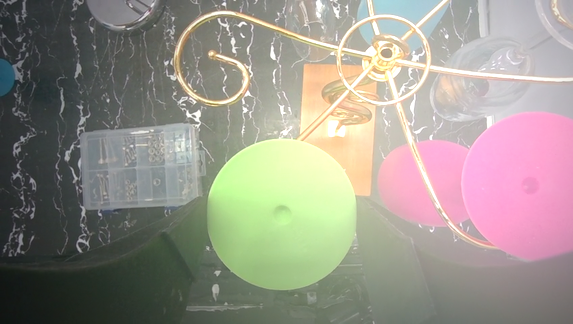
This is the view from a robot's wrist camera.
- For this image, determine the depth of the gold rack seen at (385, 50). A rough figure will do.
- 17 cm
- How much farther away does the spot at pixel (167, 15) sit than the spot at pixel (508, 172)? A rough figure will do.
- 38 cm
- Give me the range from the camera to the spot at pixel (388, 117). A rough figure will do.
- 49 cm
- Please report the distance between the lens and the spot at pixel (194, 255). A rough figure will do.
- 12 cm
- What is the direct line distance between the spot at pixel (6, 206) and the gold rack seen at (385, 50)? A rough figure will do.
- 73 cm
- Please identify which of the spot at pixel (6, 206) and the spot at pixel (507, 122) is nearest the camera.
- the spot at pixel (507, 122)
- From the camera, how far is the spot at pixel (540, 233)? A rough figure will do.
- 15 cm
